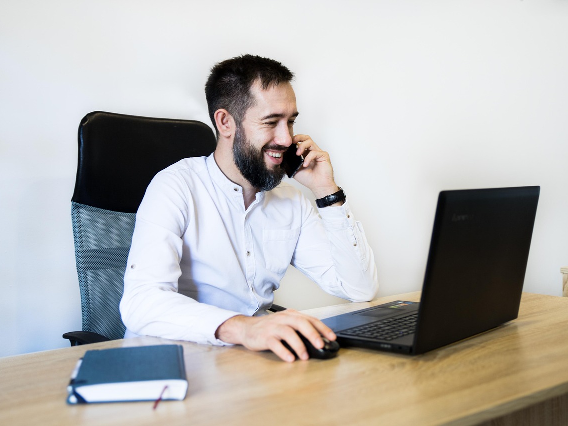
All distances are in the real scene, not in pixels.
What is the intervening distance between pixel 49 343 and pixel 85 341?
72 centimetres

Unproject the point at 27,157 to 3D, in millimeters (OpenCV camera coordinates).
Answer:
(-877, -189, 1802)

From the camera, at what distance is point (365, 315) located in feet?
3.90

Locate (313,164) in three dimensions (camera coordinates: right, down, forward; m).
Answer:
(0.10, -0.16, 1.70)

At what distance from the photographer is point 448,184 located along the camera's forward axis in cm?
293

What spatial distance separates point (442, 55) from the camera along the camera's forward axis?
9.30 ft

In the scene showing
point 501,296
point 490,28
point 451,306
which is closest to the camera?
point 451,306

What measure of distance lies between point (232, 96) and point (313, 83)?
0.84 m

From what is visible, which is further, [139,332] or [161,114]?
[161,114]

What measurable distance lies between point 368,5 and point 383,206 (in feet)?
3.20

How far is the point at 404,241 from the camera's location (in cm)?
280

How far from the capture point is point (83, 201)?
1.50m

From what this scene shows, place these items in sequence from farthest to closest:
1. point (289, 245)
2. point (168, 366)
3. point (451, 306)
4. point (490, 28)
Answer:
1. point (490, 28)
2. point (289, 245)
3. point (451, 306)
4. point (168, 366)

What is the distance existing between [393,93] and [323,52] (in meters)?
0.45

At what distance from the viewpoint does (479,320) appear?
1.03m

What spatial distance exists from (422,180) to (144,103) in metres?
1.52

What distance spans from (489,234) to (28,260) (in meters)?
1.54

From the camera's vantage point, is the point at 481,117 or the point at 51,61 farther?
the point at 481,117

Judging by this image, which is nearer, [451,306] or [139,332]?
[451,306]

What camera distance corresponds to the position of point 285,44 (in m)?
2.35

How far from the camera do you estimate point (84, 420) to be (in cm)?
67

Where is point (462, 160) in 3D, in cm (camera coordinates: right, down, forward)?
(100, -29, 297)

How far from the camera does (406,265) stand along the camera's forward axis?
2820mm
